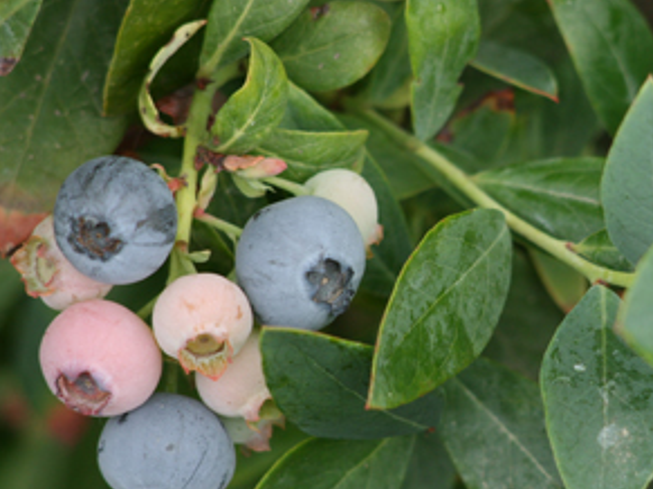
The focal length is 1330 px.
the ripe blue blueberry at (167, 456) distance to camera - 147 mm
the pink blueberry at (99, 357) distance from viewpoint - 143 mm
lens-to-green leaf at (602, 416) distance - 147 mm
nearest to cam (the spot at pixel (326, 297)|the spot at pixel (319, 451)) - the spot at pixel (326, 297)
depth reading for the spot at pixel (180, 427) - 149 mm
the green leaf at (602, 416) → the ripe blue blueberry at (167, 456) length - 48 mm
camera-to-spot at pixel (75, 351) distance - 143 mm
